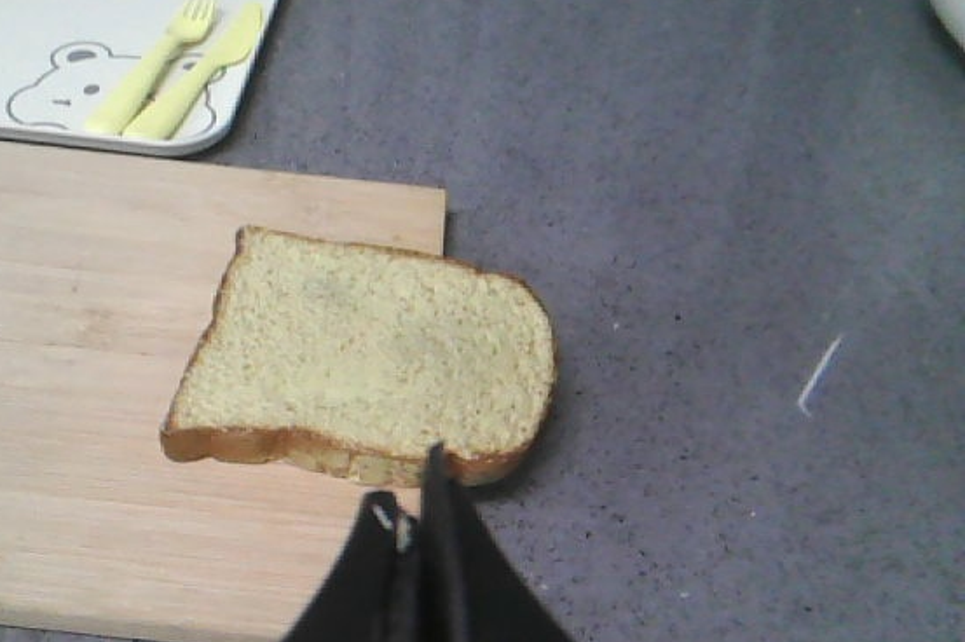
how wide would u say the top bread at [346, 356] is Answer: 5.5 inches
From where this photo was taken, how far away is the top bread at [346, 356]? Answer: 13.3 inches
